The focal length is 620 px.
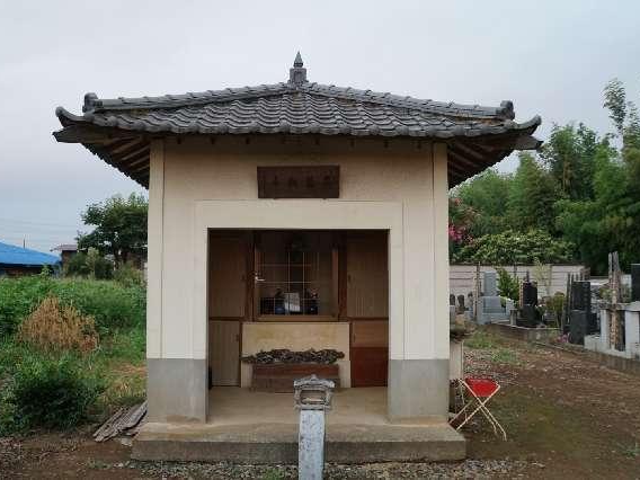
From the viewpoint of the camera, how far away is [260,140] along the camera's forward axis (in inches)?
281

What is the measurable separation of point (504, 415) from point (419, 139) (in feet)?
14.9

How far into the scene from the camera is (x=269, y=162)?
7.17m

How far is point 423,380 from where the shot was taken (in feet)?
23.2

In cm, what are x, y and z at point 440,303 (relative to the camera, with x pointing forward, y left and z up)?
(715, -138, -73)

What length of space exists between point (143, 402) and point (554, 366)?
30.8 feet

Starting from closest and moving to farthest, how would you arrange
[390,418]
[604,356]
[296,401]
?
1. [296,401]
2. [390,418]
3. [604,356]

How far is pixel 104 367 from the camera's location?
12.0m

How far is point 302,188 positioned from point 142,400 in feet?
14.1

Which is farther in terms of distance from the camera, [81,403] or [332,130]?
[81,403]

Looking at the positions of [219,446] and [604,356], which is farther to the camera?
[604,356]

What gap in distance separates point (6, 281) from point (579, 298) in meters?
15.4

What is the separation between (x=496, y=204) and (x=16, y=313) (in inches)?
1562

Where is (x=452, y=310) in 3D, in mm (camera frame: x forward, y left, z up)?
(11608, -2471, -1314)

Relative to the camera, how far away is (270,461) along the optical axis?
6.43m

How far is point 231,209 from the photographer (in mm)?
7072

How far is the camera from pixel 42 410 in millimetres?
7731

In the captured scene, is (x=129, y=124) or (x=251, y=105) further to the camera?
(x=251, y=105)

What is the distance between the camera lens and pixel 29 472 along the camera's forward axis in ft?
20.7

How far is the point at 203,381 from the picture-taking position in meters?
6.92

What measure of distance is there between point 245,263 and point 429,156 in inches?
133

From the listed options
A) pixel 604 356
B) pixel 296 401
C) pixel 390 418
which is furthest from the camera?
pixel 604 356

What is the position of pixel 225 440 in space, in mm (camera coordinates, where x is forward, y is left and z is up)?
(6467, 984, -2091)
